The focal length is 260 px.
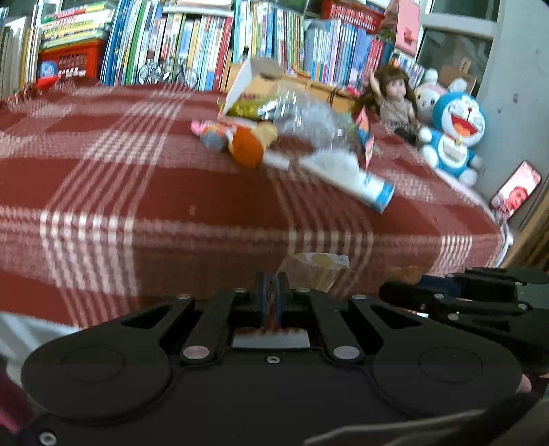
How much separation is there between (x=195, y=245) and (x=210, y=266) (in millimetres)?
22

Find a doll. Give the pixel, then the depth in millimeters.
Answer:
[391,99], 656 millimeters

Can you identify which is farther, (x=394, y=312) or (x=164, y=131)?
(x=164, y=131)

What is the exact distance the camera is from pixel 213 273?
0.195 m

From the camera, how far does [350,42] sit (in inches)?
25.80

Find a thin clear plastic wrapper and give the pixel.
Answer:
(314, 271)

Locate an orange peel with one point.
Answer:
(248, 147)

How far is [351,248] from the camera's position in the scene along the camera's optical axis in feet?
0.722

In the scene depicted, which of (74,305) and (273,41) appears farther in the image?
(273,41)

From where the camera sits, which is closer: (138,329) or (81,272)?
(138,329)

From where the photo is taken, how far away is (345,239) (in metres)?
0.217

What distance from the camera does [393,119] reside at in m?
0.671

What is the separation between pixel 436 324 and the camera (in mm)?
63

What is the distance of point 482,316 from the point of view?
8.7 centimetres

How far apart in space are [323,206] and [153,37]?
672 millimetres

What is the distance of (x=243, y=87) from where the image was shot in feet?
0.963

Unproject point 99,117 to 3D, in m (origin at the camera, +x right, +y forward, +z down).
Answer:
(-0.261, 0.299, -0.148)

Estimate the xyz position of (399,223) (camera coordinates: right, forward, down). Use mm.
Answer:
(139, 257, 8)

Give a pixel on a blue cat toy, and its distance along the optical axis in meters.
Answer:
[453,137], 0.526 meters

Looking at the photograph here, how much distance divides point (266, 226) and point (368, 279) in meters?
0.126

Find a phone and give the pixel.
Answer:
(514, 194)

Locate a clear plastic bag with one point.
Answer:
[308, 120]

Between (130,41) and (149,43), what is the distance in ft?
0.180
